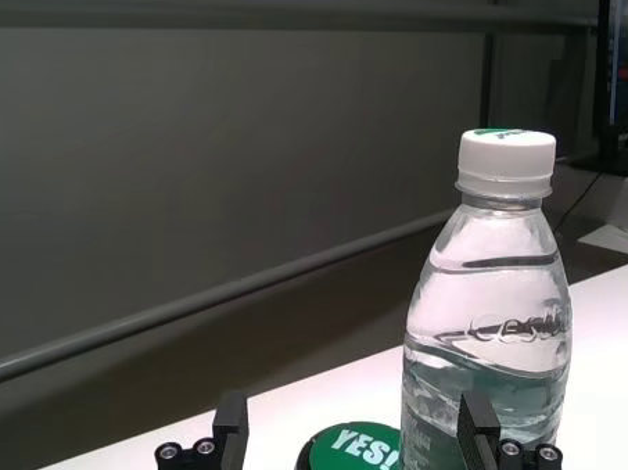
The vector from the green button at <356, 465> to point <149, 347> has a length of 61.7 cm.
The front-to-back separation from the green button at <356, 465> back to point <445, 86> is 81.5 cm.
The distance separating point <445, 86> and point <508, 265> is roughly 99.6 cm.
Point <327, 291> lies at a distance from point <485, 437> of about 90.3 cm.
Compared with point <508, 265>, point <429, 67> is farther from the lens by 88.1 cm.
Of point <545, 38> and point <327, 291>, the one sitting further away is point <545, 38>.
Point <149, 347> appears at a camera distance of 83.2 cm.
